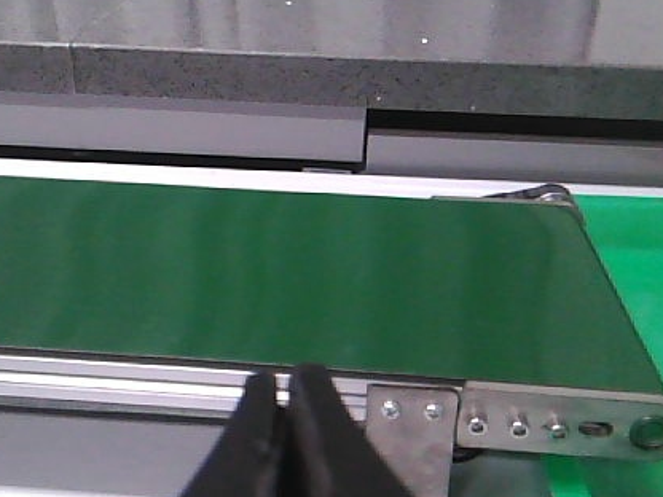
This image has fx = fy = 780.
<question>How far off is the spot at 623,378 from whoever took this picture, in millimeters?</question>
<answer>Roughly 301 mm from the viewpoint.</answer>
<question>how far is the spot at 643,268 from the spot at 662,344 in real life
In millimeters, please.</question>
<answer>About 78 mm.</answer>
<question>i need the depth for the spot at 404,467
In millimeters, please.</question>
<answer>Roughly 308 mm from the viewpoint.</answer>
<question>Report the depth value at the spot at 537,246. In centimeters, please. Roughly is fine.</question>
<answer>Somewhere near 38 cm.</answer>
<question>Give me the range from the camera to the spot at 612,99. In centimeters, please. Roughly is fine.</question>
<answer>57 cm, roughly.</answer>
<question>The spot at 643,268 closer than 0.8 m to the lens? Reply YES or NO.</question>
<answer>YES</answer>
